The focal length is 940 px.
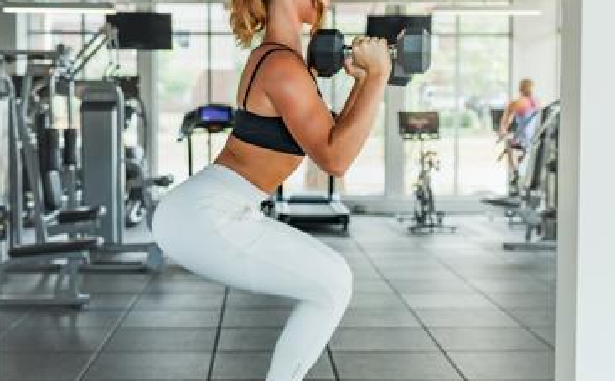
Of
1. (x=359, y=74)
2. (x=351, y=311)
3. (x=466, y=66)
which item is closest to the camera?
(x=359, y=74)

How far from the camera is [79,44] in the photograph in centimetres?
1475

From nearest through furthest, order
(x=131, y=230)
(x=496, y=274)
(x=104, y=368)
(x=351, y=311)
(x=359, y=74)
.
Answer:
(x=359, y=74) → (x=104, y=368) → (x=351, y=311) → (x=496, y=274) → (x=131, y=230)

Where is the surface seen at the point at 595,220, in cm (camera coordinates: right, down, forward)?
(84, 9, 275)

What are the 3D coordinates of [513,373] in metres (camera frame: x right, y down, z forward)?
(0.97, 0.86, 4.50)

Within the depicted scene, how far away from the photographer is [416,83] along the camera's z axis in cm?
1452

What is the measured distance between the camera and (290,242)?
2557mm

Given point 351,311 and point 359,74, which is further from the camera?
point 351,311

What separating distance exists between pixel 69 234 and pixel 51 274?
561 mm

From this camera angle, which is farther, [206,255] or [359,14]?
[359,14]

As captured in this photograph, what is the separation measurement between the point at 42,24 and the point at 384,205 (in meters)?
6.00

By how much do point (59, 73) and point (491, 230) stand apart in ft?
18.3

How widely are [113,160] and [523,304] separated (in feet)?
13.0

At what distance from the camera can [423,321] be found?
5769mm

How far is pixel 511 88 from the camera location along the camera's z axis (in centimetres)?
1438

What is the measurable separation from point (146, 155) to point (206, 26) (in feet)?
10.0

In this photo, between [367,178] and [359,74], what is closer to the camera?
[359,74]

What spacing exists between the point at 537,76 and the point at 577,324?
1180 centimetres

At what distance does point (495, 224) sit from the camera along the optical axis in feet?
39.6

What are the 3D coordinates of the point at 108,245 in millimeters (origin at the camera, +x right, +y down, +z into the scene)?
(-1679, 465, 7921)

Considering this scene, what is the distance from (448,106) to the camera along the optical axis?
1465cm

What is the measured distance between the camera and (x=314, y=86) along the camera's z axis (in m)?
2.52

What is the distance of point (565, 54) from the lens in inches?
112
